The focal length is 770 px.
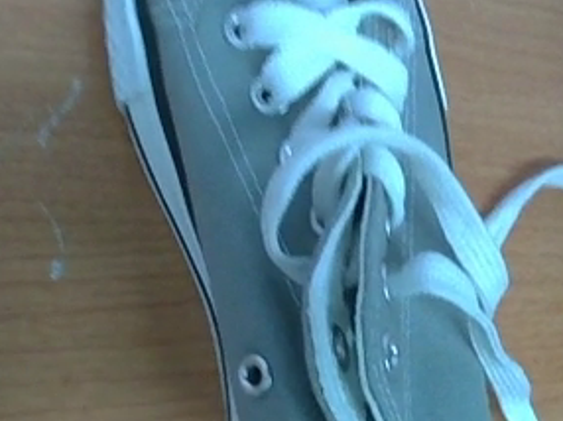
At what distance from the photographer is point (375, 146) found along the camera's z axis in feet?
0.543

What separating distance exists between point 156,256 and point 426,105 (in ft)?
0.264

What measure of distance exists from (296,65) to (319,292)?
53mm

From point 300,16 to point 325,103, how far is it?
2.1 centimetres

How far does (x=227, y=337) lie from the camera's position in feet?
0.568

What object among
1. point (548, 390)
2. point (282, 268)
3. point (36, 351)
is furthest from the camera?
point (548, 390)

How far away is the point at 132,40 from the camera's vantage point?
19.2 centimetres

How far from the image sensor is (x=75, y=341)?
0.624ft

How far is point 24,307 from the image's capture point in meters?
0.188

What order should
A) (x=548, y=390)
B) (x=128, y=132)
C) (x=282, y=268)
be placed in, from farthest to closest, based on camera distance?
(x=548, y=390)
(x=128, y=132)
(x=282, y=268)

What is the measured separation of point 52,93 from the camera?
0.204 meters

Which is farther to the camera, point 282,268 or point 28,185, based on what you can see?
point 28,185

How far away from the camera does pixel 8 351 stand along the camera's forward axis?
0.184 metres

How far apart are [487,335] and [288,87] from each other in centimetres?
7.2

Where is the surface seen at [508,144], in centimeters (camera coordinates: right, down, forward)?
(7.7, -2.2, 25.7)

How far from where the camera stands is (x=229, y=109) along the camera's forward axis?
18.1 cm

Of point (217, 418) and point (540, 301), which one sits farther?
point (540, 301)

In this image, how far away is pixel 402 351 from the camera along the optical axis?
0.531 feet

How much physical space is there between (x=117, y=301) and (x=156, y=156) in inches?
1.50

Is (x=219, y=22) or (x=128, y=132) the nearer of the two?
(x=219, y=22)

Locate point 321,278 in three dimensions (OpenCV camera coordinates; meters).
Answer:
(0.008, 0.014, 0.159)

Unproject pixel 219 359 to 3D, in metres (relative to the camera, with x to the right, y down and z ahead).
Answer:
(-0.015, 0.038, 0.195)
